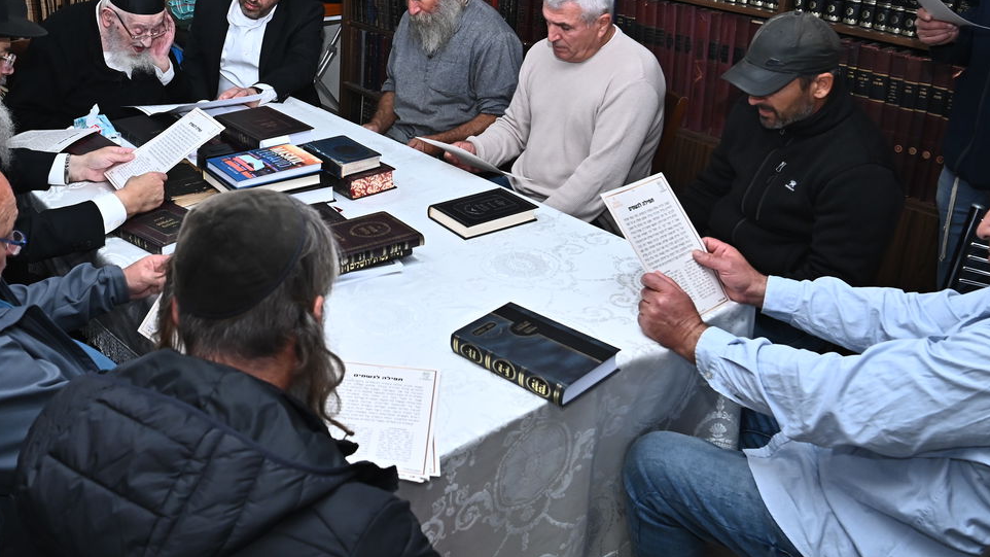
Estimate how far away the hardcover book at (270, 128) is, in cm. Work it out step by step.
Edge pixels: (227, 142), (307, 124)
Actual size ≈ 24.3 cm
Size in the image = √((307 − 227)² + (142 − 124)²) = 82 px
Focal length ≈ 960 px
Distance = focal length × actual size / size in the image = 960 × 24.3 / 82 = 284.5 cm
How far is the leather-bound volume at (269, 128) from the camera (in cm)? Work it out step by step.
Edge pixels: (227, 142), (306, 123)
Actual size ≈ 24.1 cm
Size in the image = √((306 − 227)² + (142 − 123)²) = 81 px
Distance = focal length × actual size / size in the image = 960 × 24.1 / 81 = 285.6 cm
